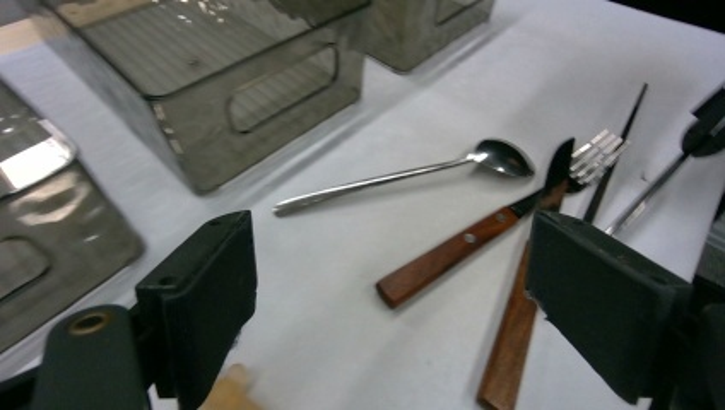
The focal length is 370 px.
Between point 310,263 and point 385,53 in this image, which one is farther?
point 385,53

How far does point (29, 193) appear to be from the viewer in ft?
0.46

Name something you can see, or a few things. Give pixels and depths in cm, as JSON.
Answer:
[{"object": "spoon", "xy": [402, 176], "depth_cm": 24.2}]

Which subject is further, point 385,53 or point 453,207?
point 385,53

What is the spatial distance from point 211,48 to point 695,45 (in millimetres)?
477

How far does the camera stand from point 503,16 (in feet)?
1.28

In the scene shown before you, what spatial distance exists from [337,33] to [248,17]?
0.551 ft

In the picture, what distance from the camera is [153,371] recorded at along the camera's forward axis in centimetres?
6.4

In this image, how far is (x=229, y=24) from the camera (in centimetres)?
35.1

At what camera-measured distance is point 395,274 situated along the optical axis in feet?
0.65

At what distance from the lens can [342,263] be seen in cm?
21.0

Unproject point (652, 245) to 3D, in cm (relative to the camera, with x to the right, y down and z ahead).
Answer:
(17.9, 2.5, 22.7)

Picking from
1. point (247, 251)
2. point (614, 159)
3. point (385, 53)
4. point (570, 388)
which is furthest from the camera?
point (385, 53)

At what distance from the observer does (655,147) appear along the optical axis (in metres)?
0.28

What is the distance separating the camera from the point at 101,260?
0.18 metres

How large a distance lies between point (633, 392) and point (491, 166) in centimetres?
19.2

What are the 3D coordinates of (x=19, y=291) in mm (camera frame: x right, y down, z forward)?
(-148, 37, 159)
